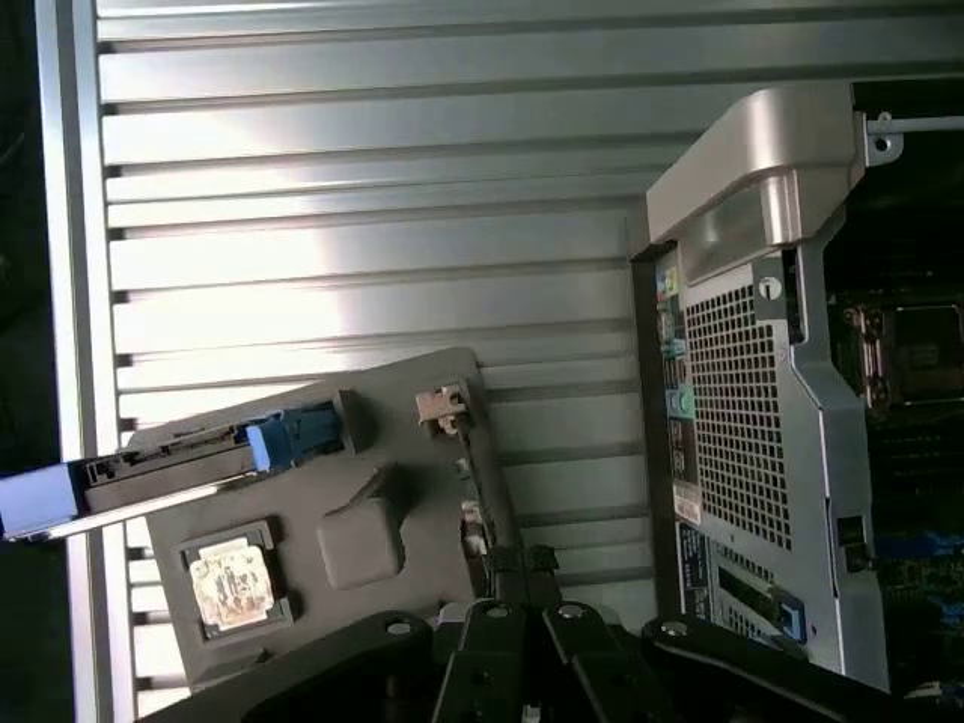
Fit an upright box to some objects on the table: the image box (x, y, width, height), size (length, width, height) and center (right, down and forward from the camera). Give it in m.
- silver computer case: [634, 83, 259, 605]; [0.248, 0.050, 0.168]; [0.131, 0.025, 0.296] m

